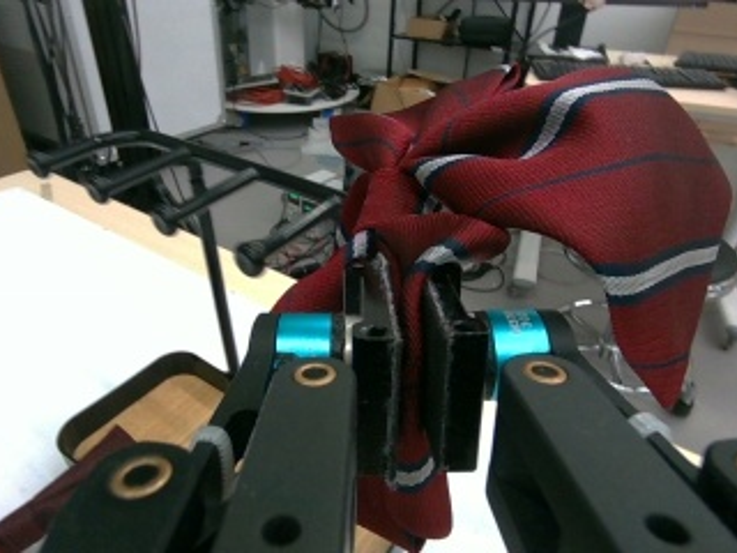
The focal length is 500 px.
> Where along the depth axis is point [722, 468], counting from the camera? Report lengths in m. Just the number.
0.06
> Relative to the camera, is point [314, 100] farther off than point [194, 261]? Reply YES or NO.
YES.
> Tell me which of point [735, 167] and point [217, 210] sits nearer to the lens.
point [735, 167]
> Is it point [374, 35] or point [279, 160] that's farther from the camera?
point [374, 35]
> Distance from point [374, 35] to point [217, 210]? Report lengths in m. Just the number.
1.89
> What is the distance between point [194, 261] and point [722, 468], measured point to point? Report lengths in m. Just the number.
0.52
